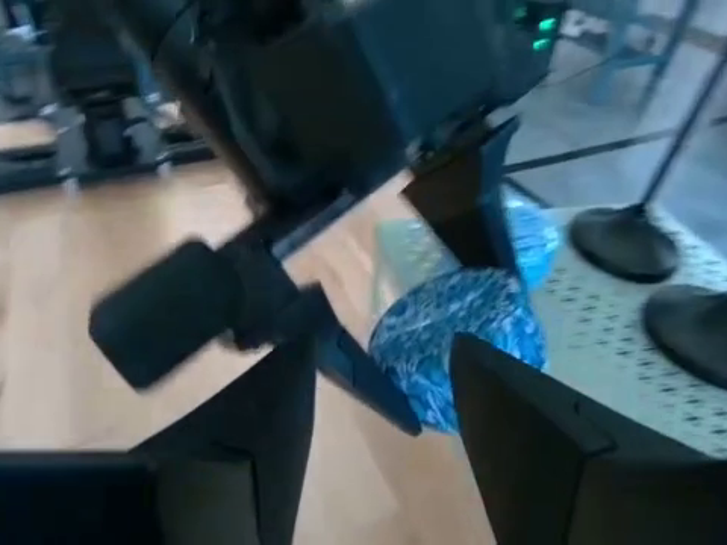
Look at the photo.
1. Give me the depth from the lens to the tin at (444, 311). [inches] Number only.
7.3
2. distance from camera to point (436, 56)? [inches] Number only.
4.7
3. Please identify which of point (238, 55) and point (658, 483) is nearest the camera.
point (658, 483)
